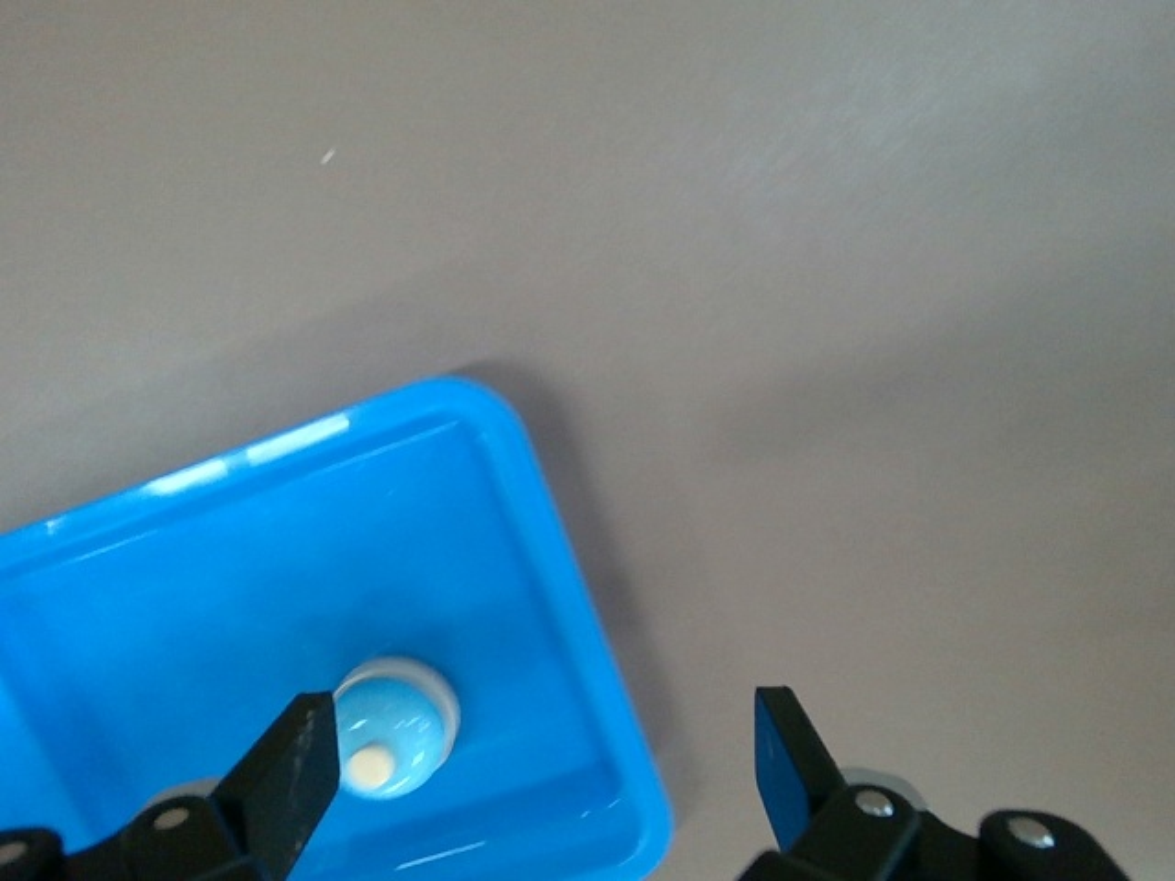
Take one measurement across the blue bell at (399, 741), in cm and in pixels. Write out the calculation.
True span ≈ 6.1 cm
Edges: (392, 658), (404, 793)
Apparent span = √((404 − 392)² + (793 − 658)²) = 136 px
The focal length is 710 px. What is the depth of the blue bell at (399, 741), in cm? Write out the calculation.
Depth = focal length × true span / apparent span = 710 × 6.1 / 136 = 31.8 cm
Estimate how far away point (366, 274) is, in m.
0.317
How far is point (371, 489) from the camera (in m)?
0.334
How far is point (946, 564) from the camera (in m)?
0.334
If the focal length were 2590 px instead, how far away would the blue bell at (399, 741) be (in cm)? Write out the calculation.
Depth = focal length × true span / apparent span = 2590 × 6.1 / 136 = 116.2 cm
